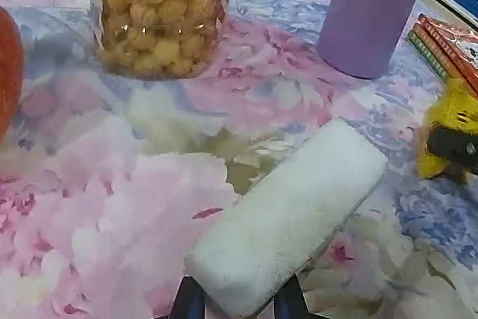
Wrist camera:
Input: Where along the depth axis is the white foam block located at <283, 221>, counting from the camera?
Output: roughly 116 millimeters
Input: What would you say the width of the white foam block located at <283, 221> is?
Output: roughly 28 millimeters
